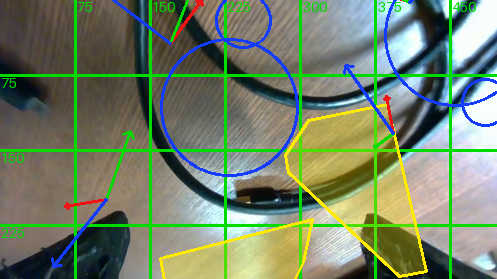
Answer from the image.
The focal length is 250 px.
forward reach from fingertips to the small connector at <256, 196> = 7.4 cm
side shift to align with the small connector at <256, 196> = 0.7 cm to the right
